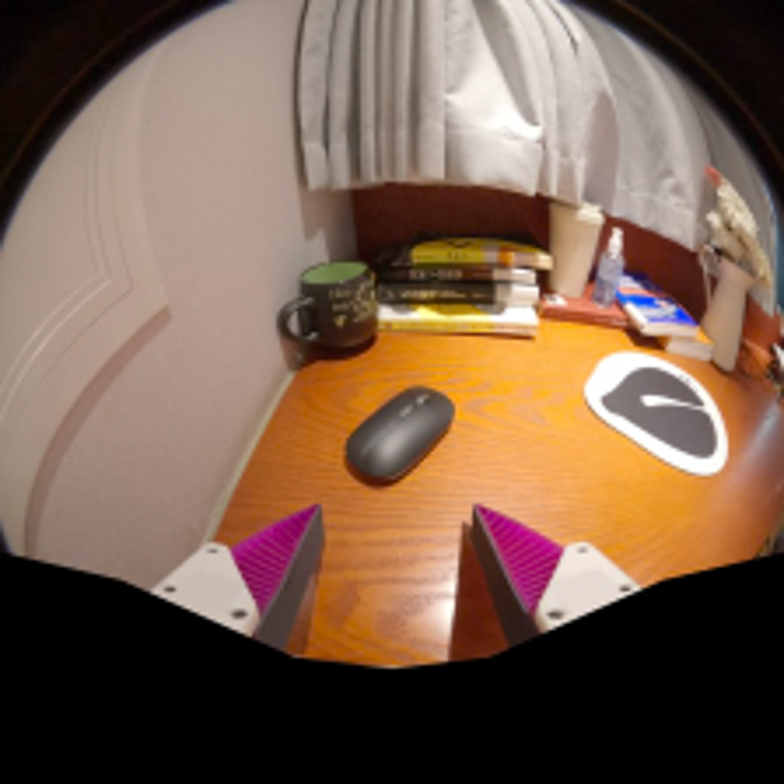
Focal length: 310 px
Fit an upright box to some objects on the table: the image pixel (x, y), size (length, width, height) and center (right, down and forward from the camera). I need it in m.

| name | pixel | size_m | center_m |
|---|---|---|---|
| black computer mouse | [418, 418] | [0.098, 0.050, 0.029] | [0.009, 0.038, 0.253] |

